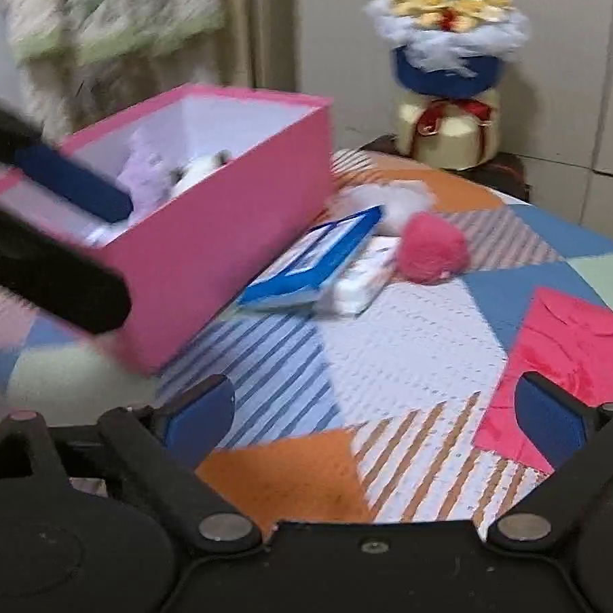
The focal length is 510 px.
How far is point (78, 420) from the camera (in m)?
0.289
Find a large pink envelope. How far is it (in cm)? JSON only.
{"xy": [571, 340], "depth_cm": 36.6}
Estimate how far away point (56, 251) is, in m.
0.106
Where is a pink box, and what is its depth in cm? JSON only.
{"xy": [191, 254], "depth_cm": 33.5}
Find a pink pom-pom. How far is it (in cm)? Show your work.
Location: (432, 251)
Edge pixels: (402, 237), (465, 268)
Apparent size = √((465 − 402)² + (268 − 237)²) = 70 px
Physical size ≈ 5.9 cm
Distance = focal length × physical size / apparent size = 510 × 5.9 / 70 = 43.0 cm
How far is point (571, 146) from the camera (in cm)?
103.2
